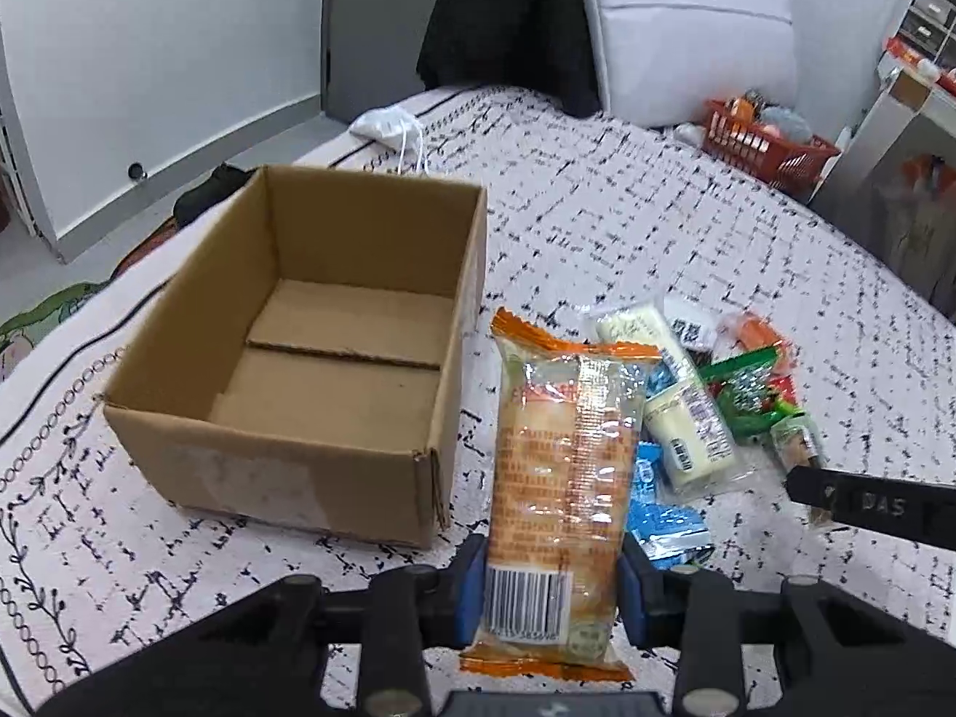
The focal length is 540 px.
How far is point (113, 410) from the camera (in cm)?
17.5
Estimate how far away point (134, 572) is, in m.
0.221
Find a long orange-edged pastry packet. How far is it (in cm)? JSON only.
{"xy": [563, 470], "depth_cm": 13.1}
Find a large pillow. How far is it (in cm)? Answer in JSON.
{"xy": [694, 19], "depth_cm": 52.4}
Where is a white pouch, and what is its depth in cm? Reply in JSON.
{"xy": [388, 126], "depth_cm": 45.0}
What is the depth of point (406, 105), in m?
0.539
